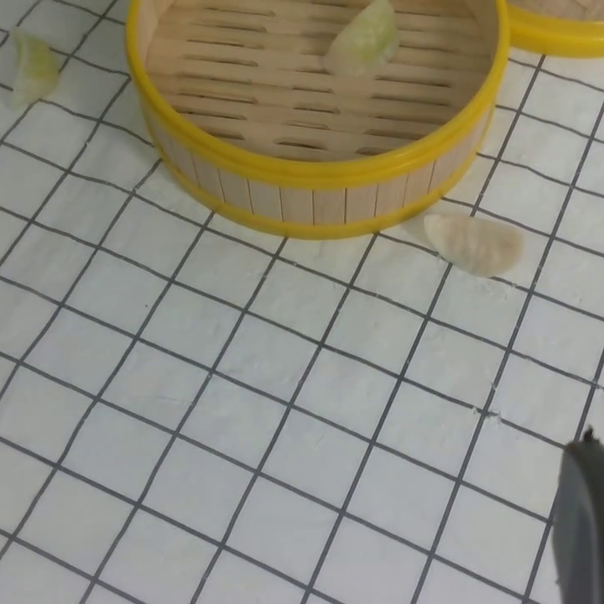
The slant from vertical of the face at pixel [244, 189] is 1°.
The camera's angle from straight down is 26°.
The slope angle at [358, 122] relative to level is 1°.
